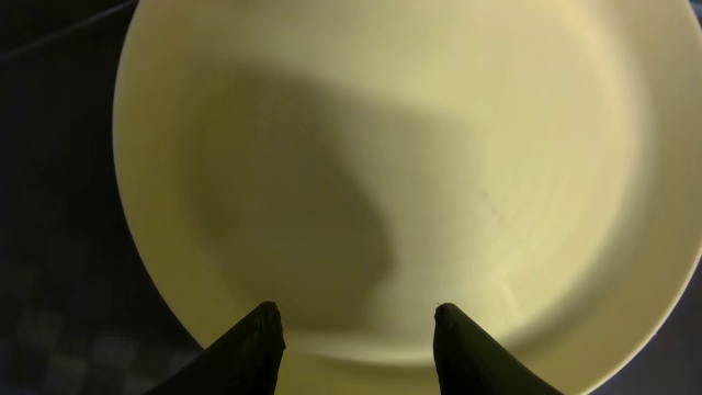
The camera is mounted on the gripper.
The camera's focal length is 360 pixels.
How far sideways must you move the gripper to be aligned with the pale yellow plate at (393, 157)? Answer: 14 mm to the right, approximately.
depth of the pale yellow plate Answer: Close to 123 mm.
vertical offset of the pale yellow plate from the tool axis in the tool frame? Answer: The pale yellow plate is 31 mm up.
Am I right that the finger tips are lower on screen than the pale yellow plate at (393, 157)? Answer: Yes.
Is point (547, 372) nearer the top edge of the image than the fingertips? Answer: No.
